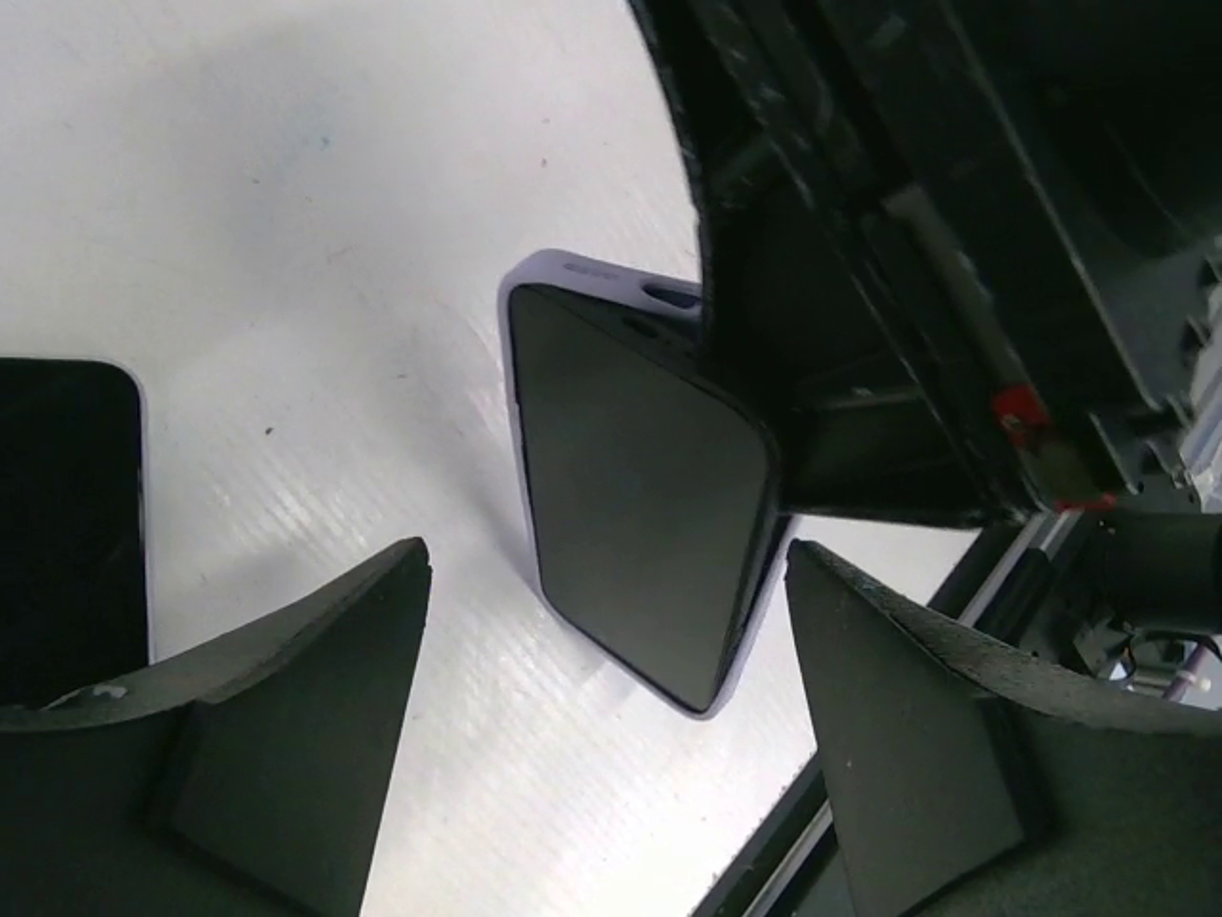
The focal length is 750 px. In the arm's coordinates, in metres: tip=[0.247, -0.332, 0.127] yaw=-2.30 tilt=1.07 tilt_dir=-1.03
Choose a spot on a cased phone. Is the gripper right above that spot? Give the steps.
Cased phone: at (652, 469)
Spot straight below the gripper: (449, 554)
Error right in the image ≈ 0.011 m
Error up in the image ≈ 0.018 m
Image right, in the arm's axes = (cos(yaw), sin(yaw)) = (cos(-2.30), sin(-2.30)) = (-0.666, -0.746)
Image up, in the arm's axes = (-sin(yaw), cos(yaw)) = (0.746, -0.666)
Move = error right * image right + error up * image up = 0.011 * (-0.666, -0.746) + 0.018 * (0.746, -0.666) = (0.006, -0.020) m
Goal = tip + move = (0.247, -0.332) + (0.006, -0.020) = (0.253, -0.352) m
Length of the move = sqrt(0.006^2 + (-0.020)^2) = 0.021 m
Lined up (within 0.02 m)? 0.021 >= 0.02, so no
